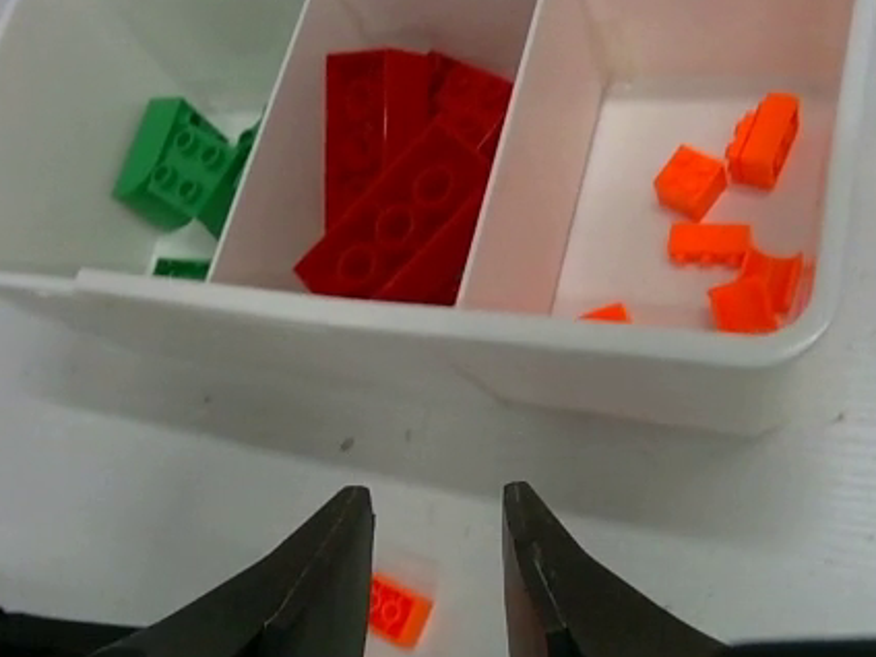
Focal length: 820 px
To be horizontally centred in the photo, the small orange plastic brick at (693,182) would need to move left.
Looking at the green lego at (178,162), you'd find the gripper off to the right in this shot.
